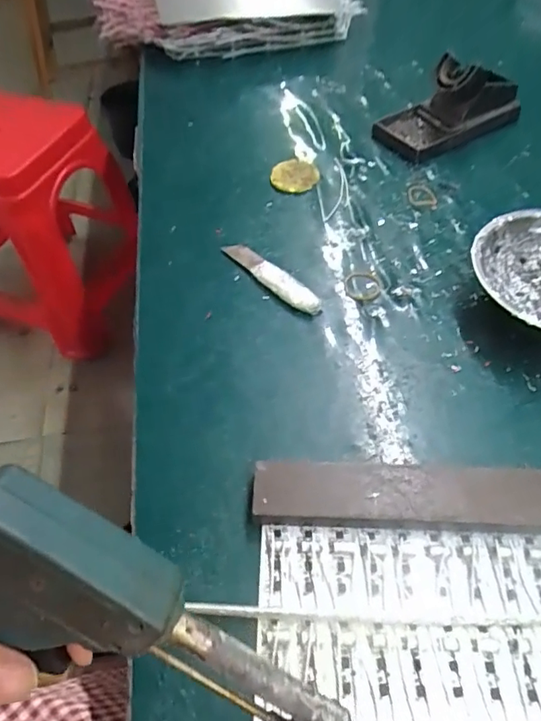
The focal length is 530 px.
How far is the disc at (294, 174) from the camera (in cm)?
50.6
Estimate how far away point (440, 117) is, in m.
0.503
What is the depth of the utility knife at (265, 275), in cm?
42.4
